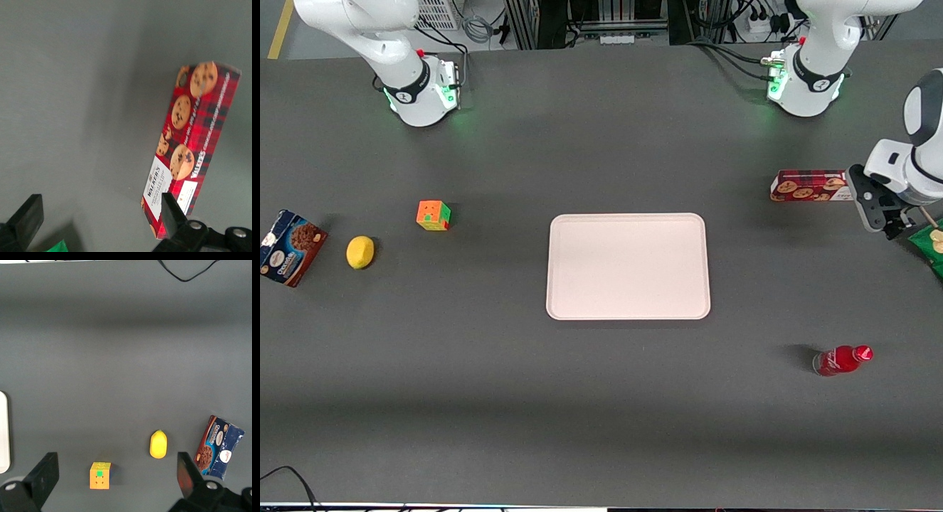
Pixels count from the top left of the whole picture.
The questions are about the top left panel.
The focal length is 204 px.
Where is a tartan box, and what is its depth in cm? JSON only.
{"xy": [192, 141], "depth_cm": 23.9}
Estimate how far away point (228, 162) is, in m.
0.359
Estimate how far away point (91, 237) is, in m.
0.351
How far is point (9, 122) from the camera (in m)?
0.285
